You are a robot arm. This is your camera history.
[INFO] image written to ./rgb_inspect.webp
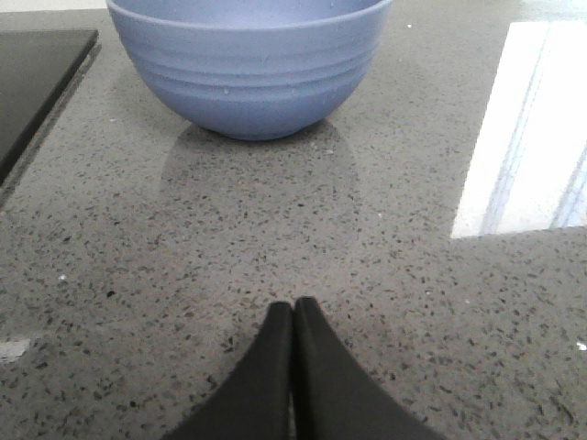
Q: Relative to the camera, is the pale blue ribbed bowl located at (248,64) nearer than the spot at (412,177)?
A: yes
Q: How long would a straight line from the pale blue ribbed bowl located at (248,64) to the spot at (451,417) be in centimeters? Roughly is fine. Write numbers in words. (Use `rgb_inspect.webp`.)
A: fifteen centimetres
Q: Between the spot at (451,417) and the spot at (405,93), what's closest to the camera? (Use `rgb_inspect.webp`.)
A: the spot at (451,417)
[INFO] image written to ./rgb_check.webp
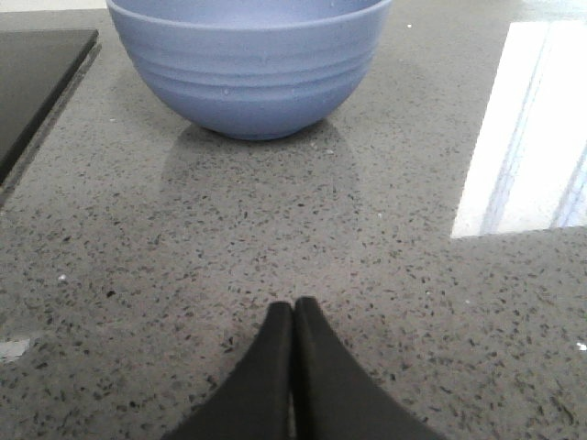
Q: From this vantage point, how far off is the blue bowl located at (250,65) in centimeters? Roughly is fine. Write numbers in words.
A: twenty centimetres
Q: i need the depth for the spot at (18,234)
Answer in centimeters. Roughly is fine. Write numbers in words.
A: nineteen centimetres
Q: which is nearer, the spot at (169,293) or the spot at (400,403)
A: the spot at (400,403)
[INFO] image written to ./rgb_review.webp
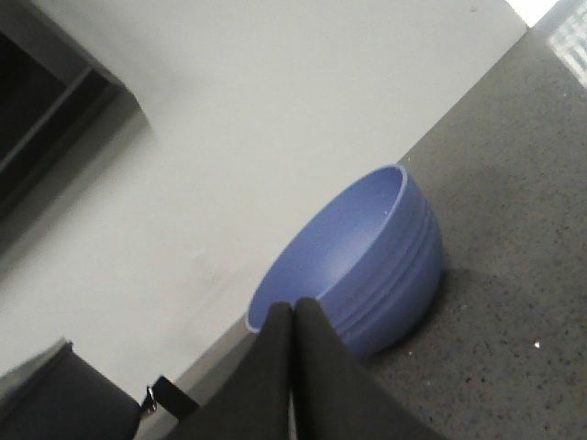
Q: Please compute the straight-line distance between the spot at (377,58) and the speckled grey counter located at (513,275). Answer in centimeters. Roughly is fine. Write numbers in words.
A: forty-one centimetres
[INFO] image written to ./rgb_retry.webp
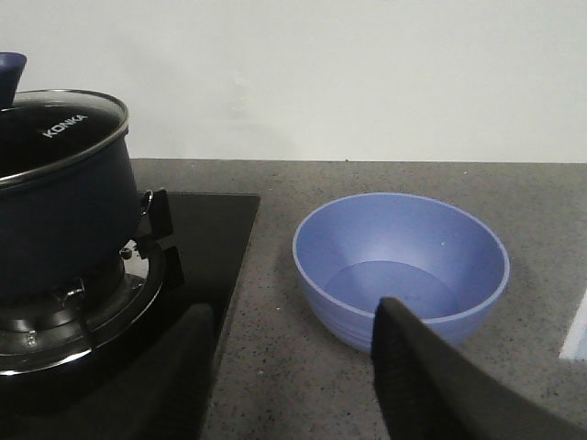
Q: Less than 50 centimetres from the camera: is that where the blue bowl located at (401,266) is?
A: yes
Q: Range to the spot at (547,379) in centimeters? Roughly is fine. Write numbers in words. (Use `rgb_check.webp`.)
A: fourteen centimetres
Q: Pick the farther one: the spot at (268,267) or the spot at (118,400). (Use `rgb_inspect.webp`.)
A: the spot at (268,267)
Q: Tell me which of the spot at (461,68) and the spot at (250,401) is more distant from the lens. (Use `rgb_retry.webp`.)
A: the spot at (461,68)
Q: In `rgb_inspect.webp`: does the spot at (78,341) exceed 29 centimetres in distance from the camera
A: no
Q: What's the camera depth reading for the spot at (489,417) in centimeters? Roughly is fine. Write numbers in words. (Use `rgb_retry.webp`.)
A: seven centimetres
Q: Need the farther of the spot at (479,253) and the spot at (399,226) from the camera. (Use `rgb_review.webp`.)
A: the spot at (479,253)
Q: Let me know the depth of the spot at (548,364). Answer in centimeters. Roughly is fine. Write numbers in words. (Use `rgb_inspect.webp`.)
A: fourteen centimetres
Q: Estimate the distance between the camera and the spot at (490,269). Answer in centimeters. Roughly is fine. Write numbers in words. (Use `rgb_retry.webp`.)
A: thirty-one centimetres
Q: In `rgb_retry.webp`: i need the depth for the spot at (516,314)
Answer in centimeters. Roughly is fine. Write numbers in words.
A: thirty-six centimetres
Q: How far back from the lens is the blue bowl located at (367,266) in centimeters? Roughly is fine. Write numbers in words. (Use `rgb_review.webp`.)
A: twenty-three centimetres
